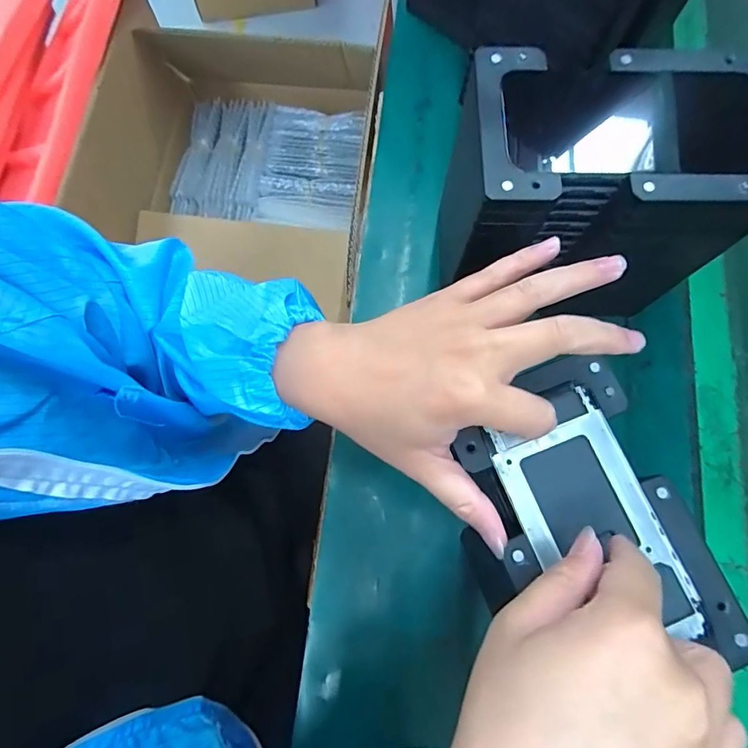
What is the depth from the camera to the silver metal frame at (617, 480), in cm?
27.1
